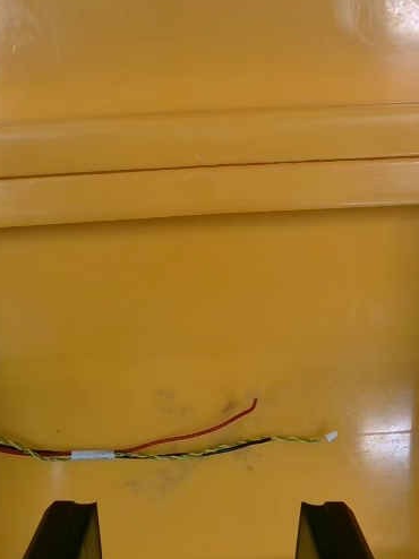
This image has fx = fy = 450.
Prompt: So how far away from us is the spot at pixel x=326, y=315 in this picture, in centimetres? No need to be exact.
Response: The estimated depth of the spot at pixel x=326, y=315 from the camera is 23 cm.

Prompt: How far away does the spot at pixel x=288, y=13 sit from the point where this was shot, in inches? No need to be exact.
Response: In this image, the depth of the spot at pixel x=288, y=13 is roughly 7 in.

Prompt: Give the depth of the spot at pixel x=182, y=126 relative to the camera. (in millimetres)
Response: The spot at pixel x=182, y=126 sits 140 mm from the camera.

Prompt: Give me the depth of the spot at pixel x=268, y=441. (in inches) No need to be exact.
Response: In camera coordinates, the spot at pixel x=268, y=441 has a depth of 10 in.

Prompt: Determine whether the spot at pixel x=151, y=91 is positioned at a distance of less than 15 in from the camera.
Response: yes

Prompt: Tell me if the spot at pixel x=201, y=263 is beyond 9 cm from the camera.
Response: yes

